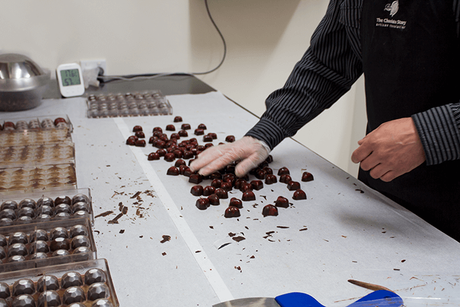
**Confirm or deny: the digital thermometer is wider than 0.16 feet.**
Yep.

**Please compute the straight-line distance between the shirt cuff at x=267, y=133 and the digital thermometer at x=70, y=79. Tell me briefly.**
~2.9 feet

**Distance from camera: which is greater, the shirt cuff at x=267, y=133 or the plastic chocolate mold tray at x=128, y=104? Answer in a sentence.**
My answer is the plastic chocolate mold tray.

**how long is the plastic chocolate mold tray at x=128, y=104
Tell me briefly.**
Somewhere around 0.8 feet.

